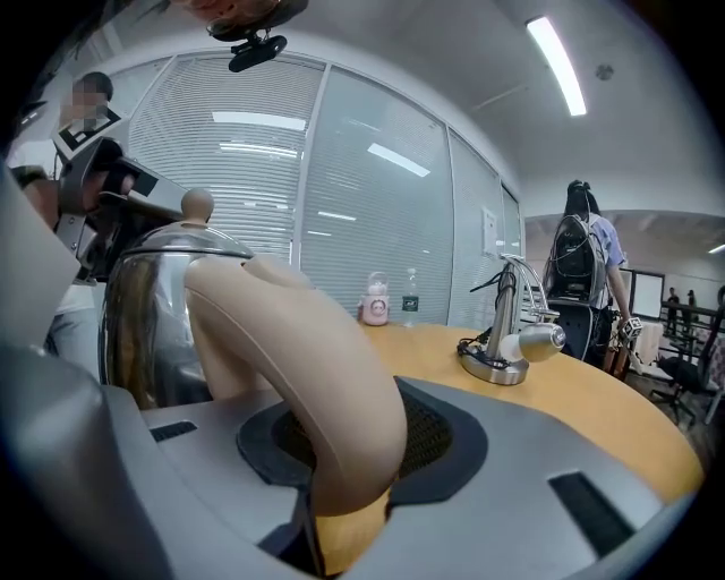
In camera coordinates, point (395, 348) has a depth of 0.434 meters.
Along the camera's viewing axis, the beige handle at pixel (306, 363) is 0.055 meters out.
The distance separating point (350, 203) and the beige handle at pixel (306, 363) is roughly 0.860 meters.
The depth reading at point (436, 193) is 1.046 meters.
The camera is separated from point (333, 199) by 0.744 meters.
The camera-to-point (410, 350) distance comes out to 0.421 meters.
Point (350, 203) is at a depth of 0.782 meters.
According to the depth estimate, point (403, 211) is 0.931 meters from the camera.
